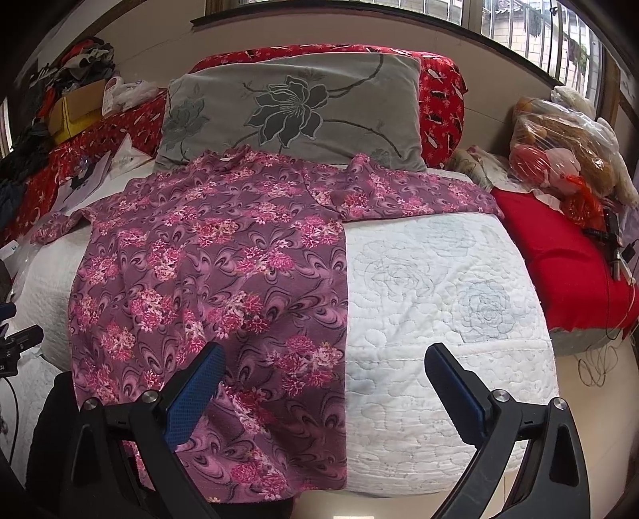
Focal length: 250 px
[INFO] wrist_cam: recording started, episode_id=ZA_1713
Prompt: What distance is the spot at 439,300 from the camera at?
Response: Approx. 26.2 centimetres.

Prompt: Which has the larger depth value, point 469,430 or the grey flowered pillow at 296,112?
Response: The grey flowered pillow at 296,112.

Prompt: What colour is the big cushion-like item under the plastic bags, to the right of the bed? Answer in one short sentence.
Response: It is red.

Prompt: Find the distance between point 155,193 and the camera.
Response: Approx. 36.3 centimetres.

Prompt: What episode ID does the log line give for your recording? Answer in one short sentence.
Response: The episode ID is ZA_1713.

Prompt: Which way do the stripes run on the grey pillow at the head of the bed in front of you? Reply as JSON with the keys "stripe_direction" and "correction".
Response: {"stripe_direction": null, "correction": "The grey pillow has no stripes; it has a flower design."}

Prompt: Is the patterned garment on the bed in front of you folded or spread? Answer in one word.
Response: Spread

